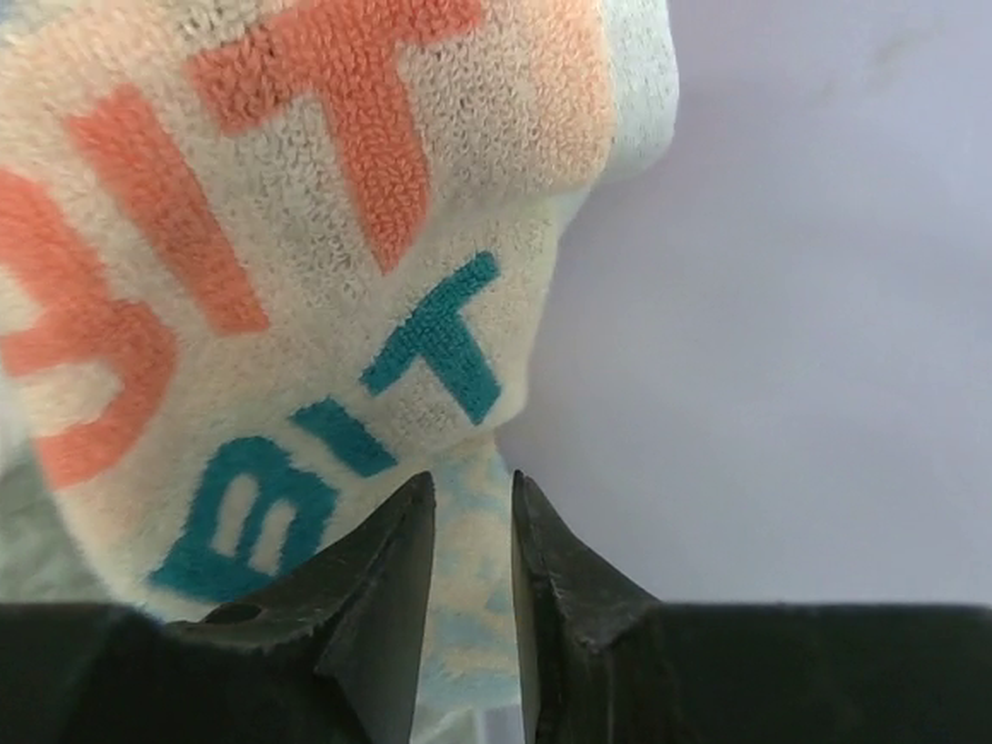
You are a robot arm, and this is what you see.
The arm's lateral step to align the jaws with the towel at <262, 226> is 3 cm to the left.
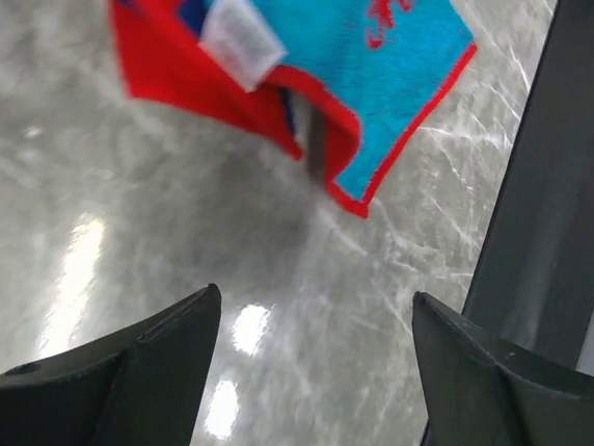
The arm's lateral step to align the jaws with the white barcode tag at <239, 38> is 3 cm to the left.
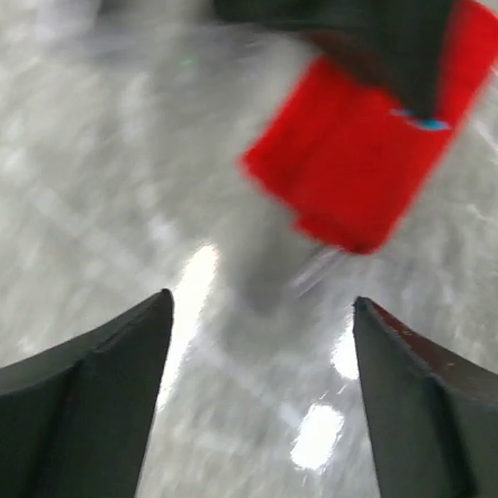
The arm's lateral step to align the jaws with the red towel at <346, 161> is 4 cm to the right.
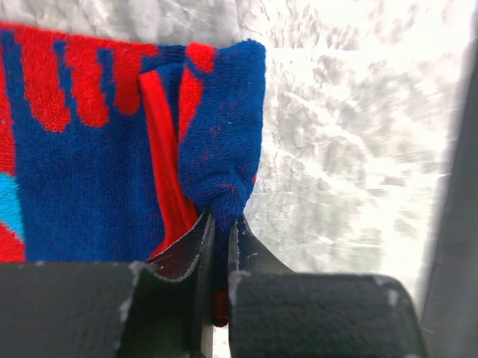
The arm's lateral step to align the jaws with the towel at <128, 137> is 4 cm to the left.
